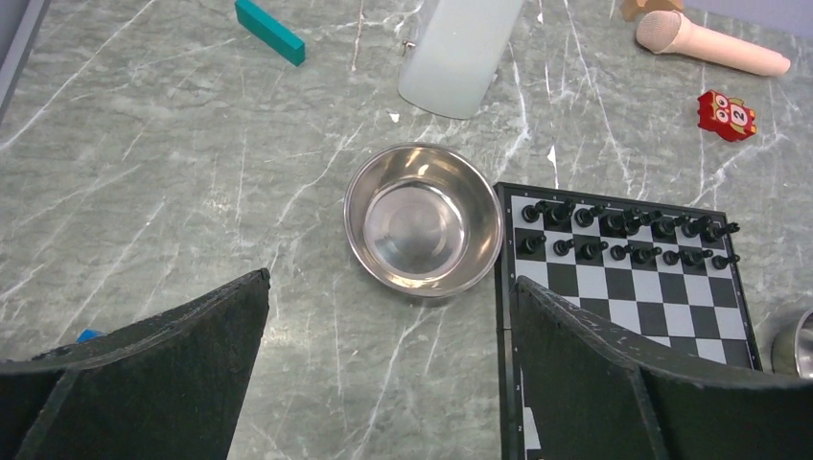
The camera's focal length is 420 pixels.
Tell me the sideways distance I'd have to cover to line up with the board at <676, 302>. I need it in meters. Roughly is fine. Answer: right: 0.28
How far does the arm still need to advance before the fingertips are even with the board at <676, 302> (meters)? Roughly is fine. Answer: 0.13
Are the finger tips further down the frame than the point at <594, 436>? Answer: no
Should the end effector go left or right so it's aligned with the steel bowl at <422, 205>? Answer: right
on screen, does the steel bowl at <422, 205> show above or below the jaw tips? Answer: above
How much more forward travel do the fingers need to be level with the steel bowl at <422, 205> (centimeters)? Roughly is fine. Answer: 19
